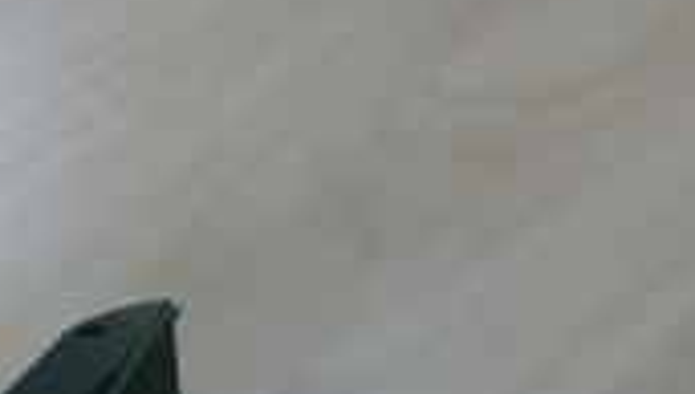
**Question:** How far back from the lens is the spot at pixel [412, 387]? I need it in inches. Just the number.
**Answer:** 4.7

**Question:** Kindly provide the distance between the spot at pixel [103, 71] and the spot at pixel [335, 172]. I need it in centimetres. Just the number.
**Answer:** 4.9

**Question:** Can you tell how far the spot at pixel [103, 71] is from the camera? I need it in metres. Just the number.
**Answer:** 0.163

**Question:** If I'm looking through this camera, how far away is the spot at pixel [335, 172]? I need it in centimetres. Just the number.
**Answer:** 14.5

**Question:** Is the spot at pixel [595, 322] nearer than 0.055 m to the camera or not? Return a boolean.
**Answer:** False

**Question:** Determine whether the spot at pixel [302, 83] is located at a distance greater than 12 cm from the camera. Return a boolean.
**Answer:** True

